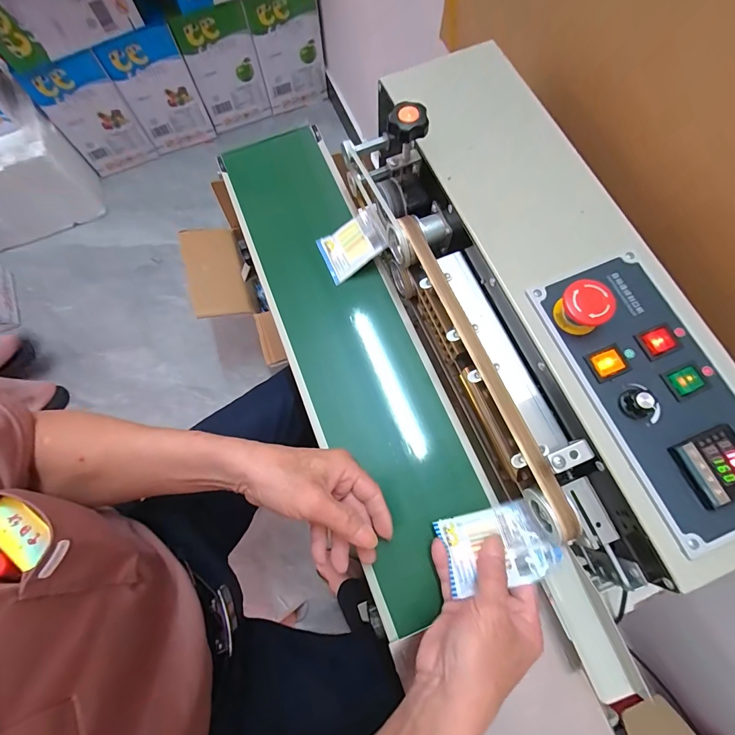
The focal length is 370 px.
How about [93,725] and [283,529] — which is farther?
[283,529]

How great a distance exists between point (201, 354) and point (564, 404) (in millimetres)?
1043

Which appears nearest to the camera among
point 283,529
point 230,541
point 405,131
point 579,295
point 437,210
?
point 579,295

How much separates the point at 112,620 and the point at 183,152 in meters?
1.523

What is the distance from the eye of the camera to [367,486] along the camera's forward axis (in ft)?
1.152

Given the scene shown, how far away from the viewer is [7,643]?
0.188 meters

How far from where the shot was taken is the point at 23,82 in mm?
1002

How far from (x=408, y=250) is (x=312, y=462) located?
23.5 centimetres

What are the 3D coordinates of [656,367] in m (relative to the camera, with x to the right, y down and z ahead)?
(0.234, 0.000, 0.302)

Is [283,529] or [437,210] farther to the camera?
[283,529]

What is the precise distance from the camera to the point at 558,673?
35.7 cm

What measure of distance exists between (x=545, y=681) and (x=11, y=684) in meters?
0.412

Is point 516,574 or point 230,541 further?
point 230,541

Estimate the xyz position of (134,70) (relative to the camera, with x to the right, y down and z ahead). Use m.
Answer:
(-0.662, -0.844, 1.062)

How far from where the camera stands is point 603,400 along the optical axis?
30.0 cm

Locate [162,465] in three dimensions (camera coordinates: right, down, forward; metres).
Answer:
(-0.180, 0.086, 0.328)

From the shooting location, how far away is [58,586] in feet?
0.716

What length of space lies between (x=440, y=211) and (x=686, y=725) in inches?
36.03

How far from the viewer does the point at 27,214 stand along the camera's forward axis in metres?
1.139

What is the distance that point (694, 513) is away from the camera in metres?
0.272

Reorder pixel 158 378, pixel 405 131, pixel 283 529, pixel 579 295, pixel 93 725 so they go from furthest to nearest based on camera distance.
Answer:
pixel 158 378, pixel 283 529, pixel 405 131, pixel 579 295, pixel 93 725

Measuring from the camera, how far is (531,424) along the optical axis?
325mm

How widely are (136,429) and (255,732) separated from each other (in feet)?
1.232
